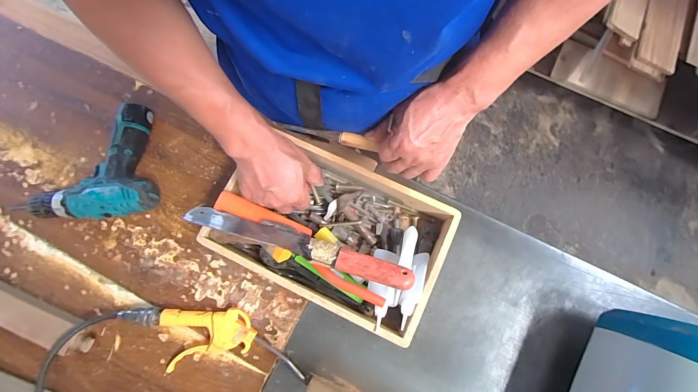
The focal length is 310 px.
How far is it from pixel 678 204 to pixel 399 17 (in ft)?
5.62

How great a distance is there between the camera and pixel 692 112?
1228 millimetres

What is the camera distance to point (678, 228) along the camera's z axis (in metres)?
1.26

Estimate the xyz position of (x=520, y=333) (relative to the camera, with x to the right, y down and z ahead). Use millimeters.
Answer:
(254, 204, 454)

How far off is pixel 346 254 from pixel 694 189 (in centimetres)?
173.3

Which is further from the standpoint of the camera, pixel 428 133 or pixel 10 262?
pixel 10 262

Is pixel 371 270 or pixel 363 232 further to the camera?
pixel 363 232

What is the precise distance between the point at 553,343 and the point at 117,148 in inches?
29.07

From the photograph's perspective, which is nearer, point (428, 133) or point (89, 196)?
point (428, 133)

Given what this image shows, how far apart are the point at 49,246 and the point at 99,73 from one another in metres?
0.33

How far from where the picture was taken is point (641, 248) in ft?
4.13

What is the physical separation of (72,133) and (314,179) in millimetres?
473

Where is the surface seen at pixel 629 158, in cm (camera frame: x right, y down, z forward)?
(122.4, -16.4, 134.1)

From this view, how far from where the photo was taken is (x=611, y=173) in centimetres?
133.4

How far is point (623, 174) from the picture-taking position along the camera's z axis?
1325mm

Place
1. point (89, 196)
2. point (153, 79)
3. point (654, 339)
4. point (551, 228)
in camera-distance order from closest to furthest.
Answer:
1. point (153, 79)
2. point (654, 339)
3. point (89, 196)
4. point (551, 228)

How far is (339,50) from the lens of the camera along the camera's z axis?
0.27 metres

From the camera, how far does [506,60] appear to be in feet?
1.02

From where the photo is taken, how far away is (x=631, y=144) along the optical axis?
1360 millimetres

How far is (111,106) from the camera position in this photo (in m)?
0.58

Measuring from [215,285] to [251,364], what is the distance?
131 millimetres

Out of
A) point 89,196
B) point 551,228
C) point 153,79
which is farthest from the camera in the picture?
point 551,228

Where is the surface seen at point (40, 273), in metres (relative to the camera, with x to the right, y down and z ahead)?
(-0.503, 0.126, 0.500)
